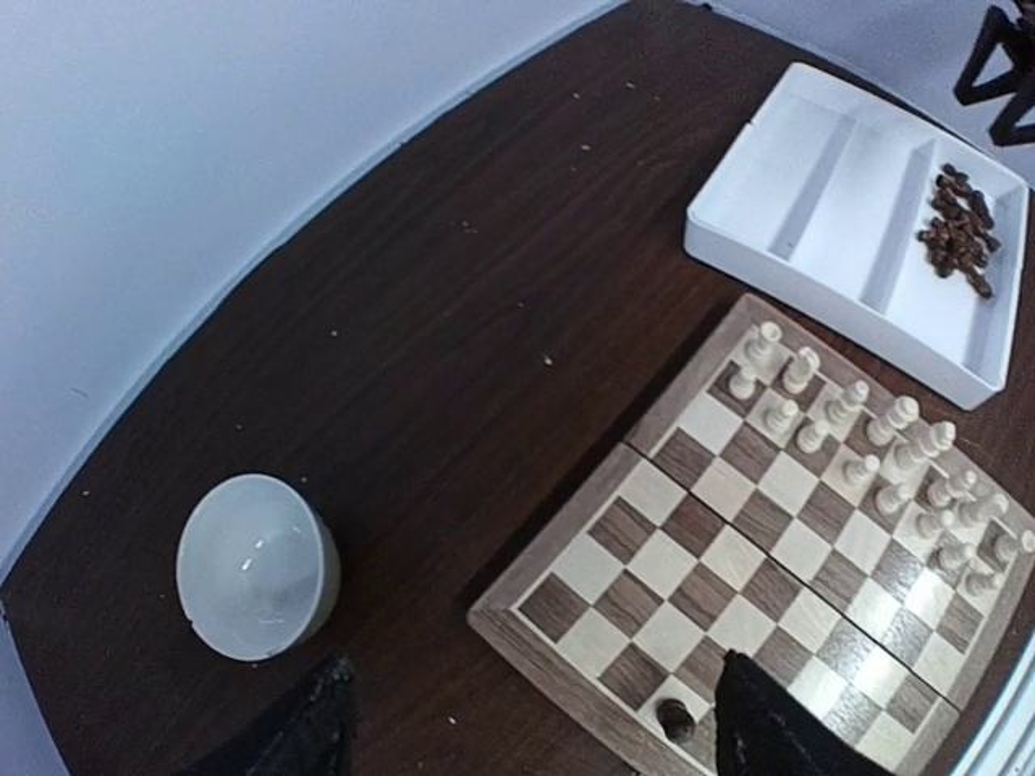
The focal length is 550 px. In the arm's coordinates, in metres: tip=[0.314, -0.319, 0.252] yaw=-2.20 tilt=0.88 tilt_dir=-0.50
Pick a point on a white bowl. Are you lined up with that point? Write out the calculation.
White bowl: at (256, 561)
Spot straight below the gripper: (594, 659)
Offset right in the picture: about -0.230 m
Offset up in the picture: about 0.050 m
Picture right, in the arm's axes = (cos(yaw), sin(yaw)) = (cos(-2.20), sin(-2.20)) = (-0.589, -0.808)
Picture up, in the arm's axes = (-sin(yaw), cos(yaw)) = (0.808, -0.589)
Move = offset right * picture right + offset up * picture up = -0.230 * (-0.589, -0.808) + 0.050 * (0.808, -0.589) = (0.176, 0.156) m
Goal = tip + move = (0.314, -0.319) + (0.176, 0.156) = (0.490, -0.163) m
Distance to move = sqrt(0.176^2 + 0.156^2) = 0.235 m
Lined up (within 0.02 m)? 0.235 >= 0.02, so no
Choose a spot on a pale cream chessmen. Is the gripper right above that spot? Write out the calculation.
Pale cream chessmen: at (903, 411)
Spot straight below the gripper: (594, 659)
Offset right in the picture: about 0.186 m
Offset up in the picture: about 0.120 m
Picture right, in the arm's axes = (cos(yaw), sin(yaw)) = (cos(-2.20), sin(-2.20)) = (-0.589, -0.808)
Picture up, in the arm's axes = (-sin(yaw), cos(yaw)) = (0.808, -0.589)
Move = offset right * picture right + offset up * picture up = 0.186 * (-0.589, -0.808) + 0.120 * (0.808, -0.589) = (-0.013, -0.221) m
Goal = tip + move = (0.314, -0.319) + (-0.013, -0.221) = (0.301, -0.540) m
Distance to move = sqrt((-0.013)^2 + (-0.221)^2) = 0.221 m
Lined up (within 0.02 m)? 0.221 >= 0.02, so no
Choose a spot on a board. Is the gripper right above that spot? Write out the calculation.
Board: at (713, 540)
Spot straight below the gripper: (594, 659)
Offset right in the picture: about 0.071 m
Offset up in the picture: about 0.065 m
Picture right, in the arm's axes = (cos(yaw), sin(yaw)) = (cos(-2.20), sin(-2.20)) = (-0.589, -0.808)
Picture up, in the arm's axes = (-sin(yaw), cos(yaw)) = (0.808, -0.589)
Move = offset right * picture right + offset up * picture up = 0.071 * (-0.589, -0.808) + 0.065 * (0.808, -0.589) = (0.011, -0.096) m
Goal = tip + move = (0.314, -0.319) + (0.011, -0.096) = (0.325, -0.415) m
Distance to move = sqrt(0.011^2 + (-0.096)^2) = 0.097 m
Lined up (within 0.02 m)? 0.097 >= 0.02, so no
